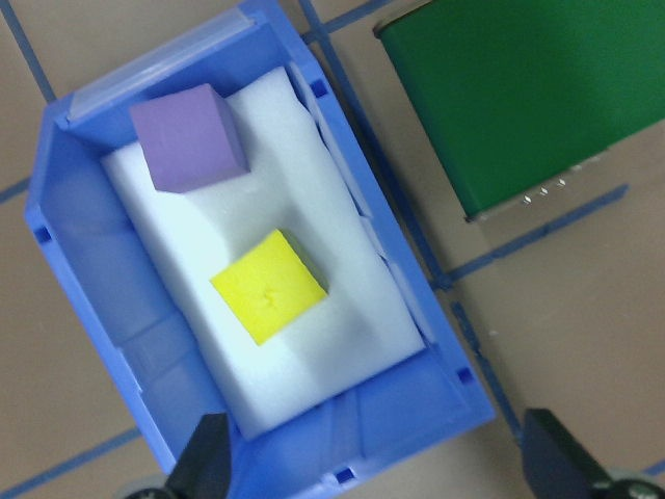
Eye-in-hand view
(1) Could you tell me the width of the yellow block @ <271, 286>?
Options: 16 centimetres | 25 centimetres | 10 centimetres | 6 centimetres
Solution: 6 centimetres
(2) The yellow block @ <271, 286> to the purple block @ <188, 138>, how far?
Options: 8 centimetres | 5 centimetres | 12 centimetres
Solution: 12 centimetres
(3) Measured side to side, is the purple block @ <188, 138> larger than 20 centimetres?
Options: No | Yes
Solution: No
